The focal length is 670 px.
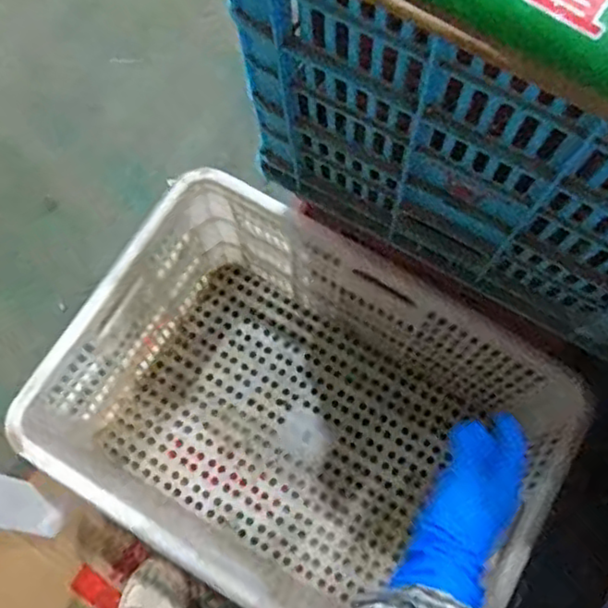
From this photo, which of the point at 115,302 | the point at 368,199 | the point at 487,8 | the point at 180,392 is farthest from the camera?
the point at 180,392

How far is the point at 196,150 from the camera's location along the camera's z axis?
3.906 ft

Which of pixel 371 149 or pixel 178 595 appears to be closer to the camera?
pixel 371 149

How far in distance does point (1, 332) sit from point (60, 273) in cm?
14.2

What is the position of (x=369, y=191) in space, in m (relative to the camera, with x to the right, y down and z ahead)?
(0.067, -0.114, 0.675)

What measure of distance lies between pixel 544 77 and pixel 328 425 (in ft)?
2.72

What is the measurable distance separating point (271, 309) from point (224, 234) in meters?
0.16

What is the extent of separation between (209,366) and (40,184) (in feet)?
1.48

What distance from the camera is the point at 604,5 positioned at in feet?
1.04

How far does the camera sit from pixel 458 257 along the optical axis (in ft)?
2.27

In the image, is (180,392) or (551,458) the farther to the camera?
(180,392)

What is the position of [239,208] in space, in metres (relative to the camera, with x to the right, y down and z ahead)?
(-0.090, -0.135, 0.944)

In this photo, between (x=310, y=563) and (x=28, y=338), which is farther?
(x=28, y=338)

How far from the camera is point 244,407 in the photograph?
1.11m

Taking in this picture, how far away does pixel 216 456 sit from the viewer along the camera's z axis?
3.558 feet

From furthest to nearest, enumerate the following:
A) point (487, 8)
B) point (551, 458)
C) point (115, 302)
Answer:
point (115, 302) → point (551, 458) → point (487, 8)

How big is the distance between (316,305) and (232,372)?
18.0cm

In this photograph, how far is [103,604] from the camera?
104.6 cm

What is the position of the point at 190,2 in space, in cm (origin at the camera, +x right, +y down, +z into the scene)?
(-22.6, -60.5, 134.5)

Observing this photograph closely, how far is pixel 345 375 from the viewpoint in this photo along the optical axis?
1122mm

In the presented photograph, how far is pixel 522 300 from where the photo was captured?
70.0 cm

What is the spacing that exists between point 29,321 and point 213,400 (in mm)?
363

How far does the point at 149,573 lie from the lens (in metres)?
1.03
